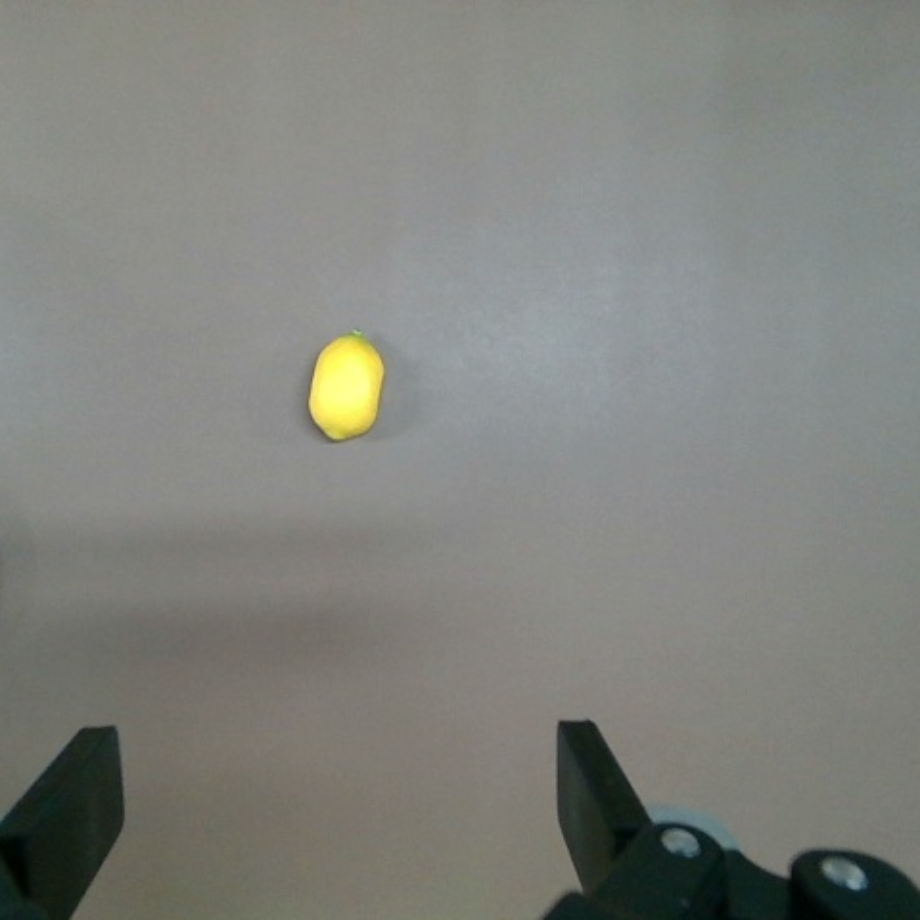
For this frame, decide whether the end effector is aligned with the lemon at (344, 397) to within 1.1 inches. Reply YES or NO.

NO

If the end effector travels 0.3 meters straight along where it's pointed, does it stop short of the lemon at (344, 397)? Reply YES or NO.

YES

